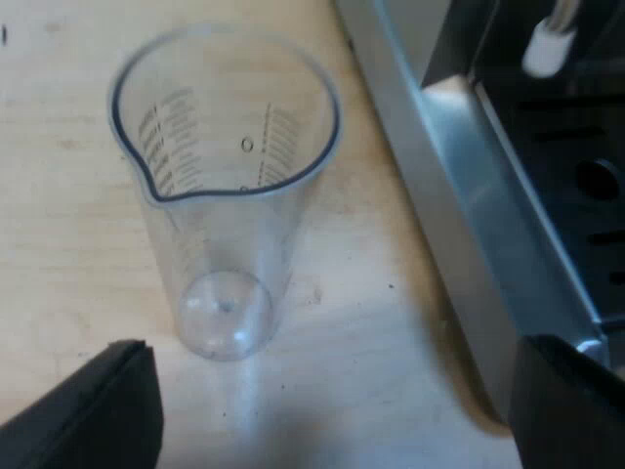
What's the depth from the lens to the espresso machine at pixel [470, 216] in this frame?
0.209 metres
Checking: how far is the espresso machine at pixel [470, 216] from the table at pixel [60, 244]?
0.158 metres
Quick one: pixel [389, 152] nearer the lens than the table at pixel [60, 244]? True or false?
False
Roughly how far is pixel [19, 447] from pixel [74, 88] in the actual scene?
0.235 metres
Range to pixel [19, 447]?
0.077 metres
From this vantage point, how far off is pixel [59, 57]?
0.285 metres
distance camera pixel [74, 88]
0.276 metres
